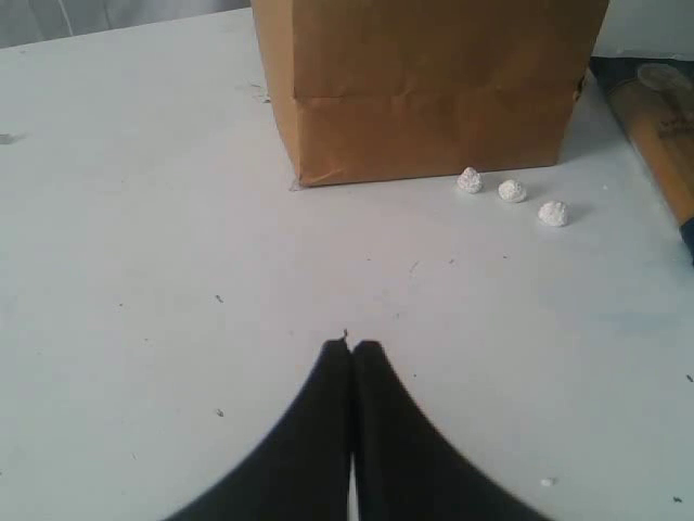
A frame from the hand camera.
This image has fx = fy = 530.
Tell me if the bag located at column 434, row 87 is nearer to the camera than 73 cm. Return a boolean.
True

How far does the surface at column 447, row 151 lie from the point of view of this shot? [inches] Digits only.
15.9

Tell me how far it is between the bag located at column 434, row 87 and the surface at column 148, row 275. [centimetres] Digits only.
22.5

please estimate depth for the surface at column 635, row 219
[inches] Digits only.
15.3

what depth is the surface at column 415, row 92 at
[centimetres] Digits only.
36.3

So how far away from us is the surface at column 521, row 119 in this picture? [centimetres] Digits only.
39.9

